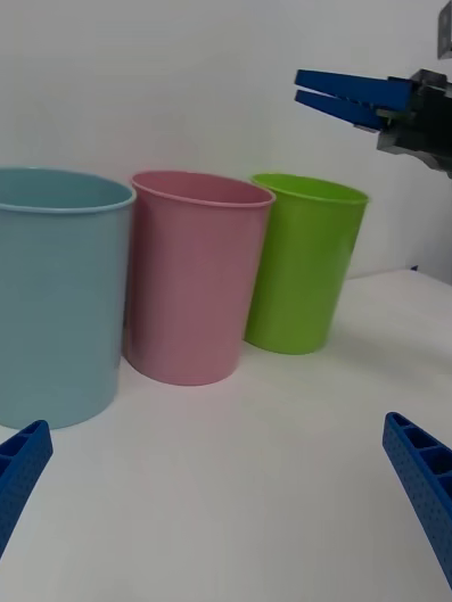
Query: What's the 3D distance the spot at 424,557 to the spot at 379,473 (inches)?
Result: 3.3 in
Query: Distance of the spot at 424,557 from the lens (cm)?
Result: 35.0 cm
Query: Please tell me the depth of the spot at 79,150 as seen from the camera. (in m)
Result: 0.511 m
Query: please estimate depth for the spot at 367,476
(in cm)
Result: 41.8 cm
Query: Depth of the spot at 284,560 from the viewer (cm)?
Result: 33.1 cm
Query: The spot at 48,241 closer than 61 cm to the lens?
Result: Yes
